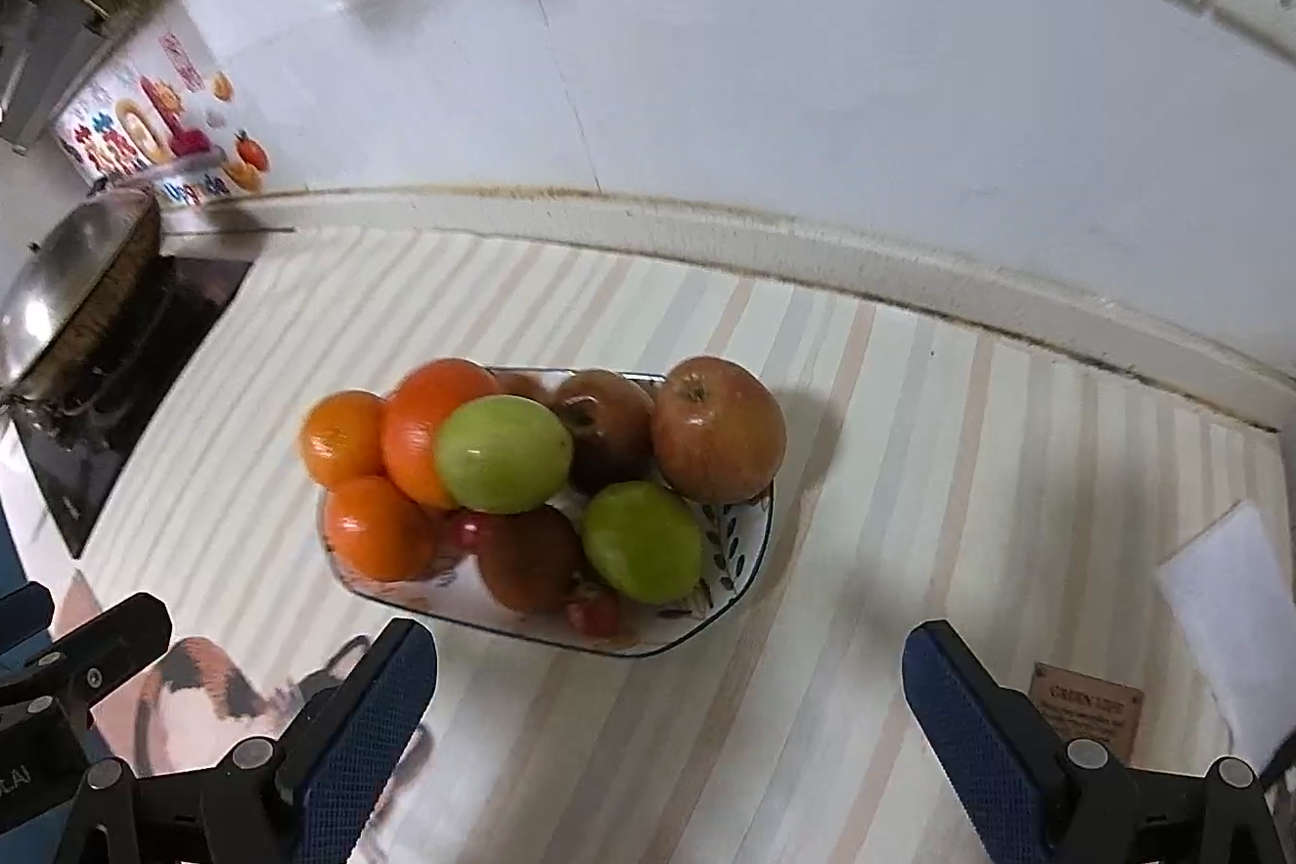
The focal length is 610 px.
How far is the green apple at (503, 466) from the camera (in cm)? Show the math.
True size ≈ 5.2 cm
Edges: (503, 394), (503, 513)
Apparent size = 513 − 394 = 119 px
Distance from the camera = focal length × true size / apparent size = 610 × 5.2 / 119 = 26.7 cm
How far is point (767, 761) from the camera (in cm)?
26.1
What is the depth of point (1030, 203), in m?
0.278
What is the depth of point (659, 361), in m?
0.386
